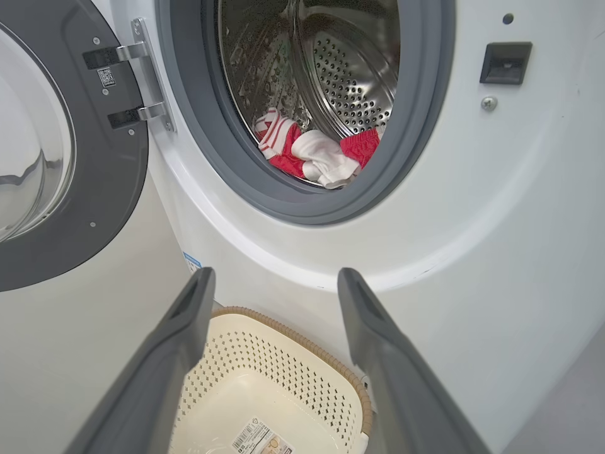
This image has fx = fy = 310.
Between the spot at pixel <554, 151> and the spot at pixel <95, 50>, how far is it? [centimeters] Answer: 45.5 cm
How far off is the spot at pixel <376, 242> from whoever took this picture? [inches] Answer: 12.2 in
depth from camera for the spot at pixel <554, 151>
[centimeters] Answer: 17.6 cm
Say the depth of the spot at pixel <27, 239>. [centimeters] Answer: 37.4 cm
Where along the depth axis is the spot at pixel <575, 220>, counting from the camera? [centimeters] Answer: 18.5 cm
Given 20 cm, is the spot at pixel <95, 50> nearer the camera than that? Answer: No
